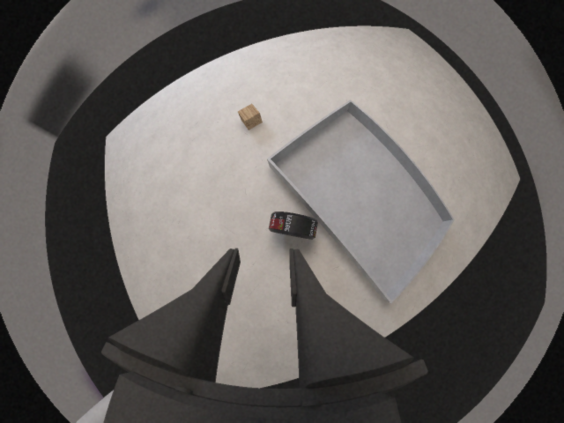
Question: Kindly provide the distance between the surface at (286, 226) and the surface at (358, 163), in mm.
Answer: 227 mm

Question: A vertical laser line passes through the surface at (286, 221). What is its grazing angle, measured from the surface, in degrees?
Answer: 75 deg

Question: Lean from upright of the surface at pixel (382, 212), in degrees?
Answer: 90 deg

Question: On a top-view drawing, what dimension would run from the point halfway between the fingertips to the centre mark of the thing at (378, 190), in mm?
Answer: 211 mm

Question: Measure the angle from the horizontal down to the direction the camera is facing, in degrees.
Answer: 80 deg

